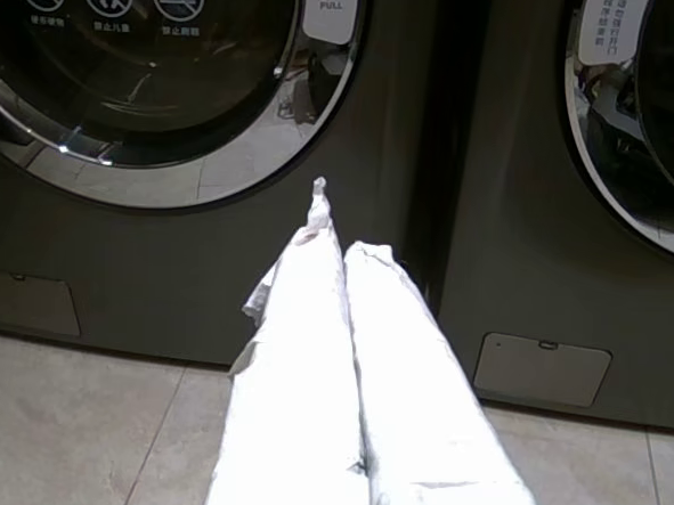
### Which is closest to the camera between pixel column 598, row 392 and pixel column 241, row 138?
Pixel column 241, row 138.

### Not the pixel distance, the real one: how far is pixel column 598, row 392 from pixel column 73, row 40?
80.3 cm.

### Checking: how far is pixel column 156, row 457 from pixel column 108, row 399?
13.4 cm.

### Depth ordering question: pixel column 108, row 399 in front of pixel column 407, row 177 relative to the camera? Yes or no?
No.

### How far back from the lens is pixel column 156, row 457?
98.8 cm.

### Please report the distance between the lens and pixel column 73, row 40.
82.4 cm.

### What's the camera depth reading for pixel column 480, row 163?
86.7 cm.

